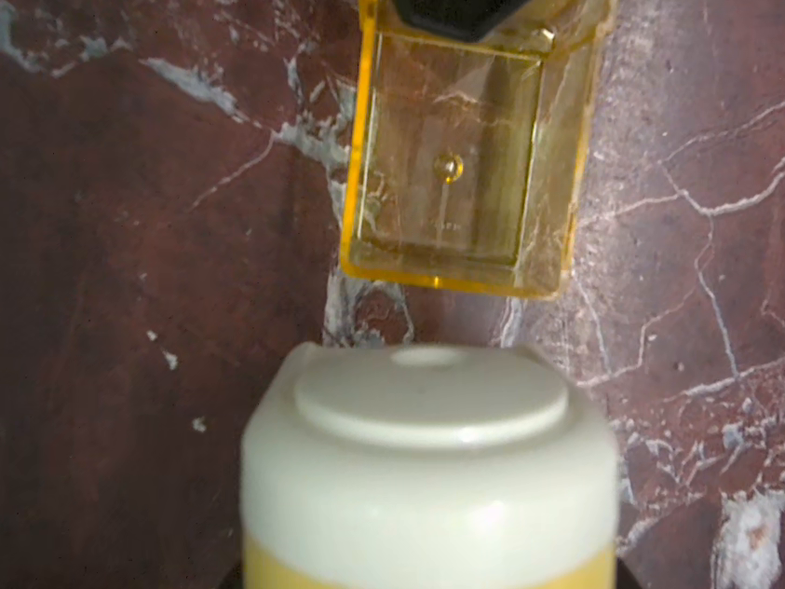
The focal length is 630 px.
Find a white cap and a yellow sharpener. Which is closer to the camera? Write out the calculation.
White cap: at (429, 464), depth ≈ 6.5 cm
Yellow sharpener: at (472, 115), depth ≈ 14.7 cm
Comparison: 6.5 < 14.7
Closer to the camera: white cap
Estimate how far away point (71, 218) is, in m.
0.14
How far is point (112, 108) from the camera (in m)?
0.14
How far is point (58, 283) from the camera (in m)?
0.14
